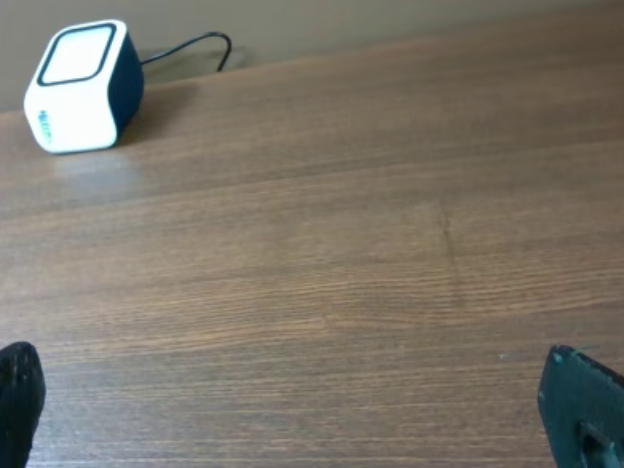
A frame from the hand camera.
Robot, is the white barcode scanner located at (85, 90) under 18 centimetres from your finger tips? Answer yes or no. no
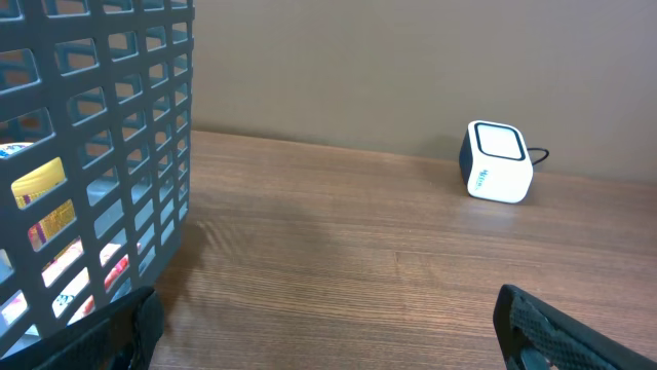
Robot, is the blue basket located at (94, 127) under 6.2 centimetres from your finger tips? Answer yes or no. no
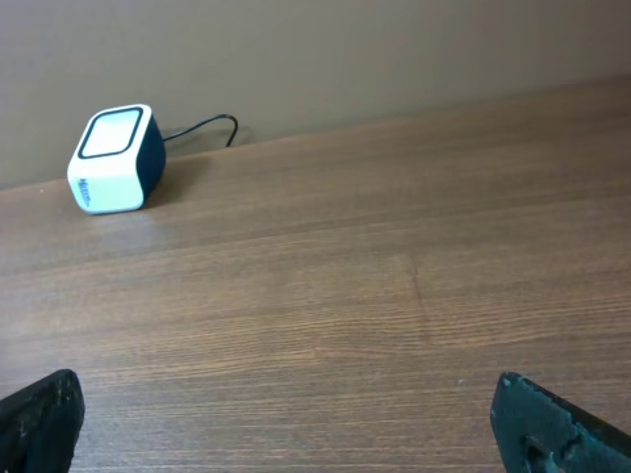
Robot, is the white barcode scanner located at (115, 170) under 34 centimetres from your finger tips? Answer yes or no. no
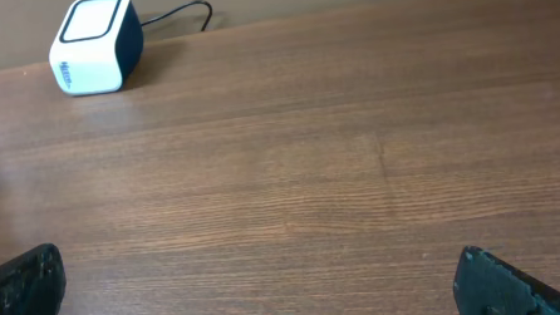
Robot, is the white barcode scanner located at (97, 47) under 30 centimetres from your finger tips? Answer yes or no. no
